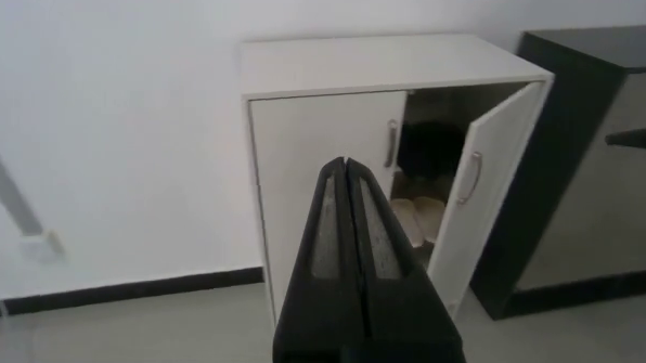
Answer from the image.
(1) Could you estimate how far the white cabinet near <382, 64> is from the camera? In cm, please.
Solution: 66.4cm
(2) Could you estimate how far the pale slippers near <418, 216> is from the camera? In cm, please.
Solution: 94.4cm
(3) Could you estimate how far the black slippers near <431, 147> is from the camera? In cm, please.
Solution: 83.0cm
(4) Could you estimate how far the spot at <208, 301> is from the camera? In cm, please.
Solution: 120.4cm
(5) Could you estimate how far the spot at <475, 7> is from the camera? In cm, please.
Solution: 85.4cm
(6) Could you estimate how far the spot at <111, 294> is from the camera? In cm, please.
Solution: 116.6cm
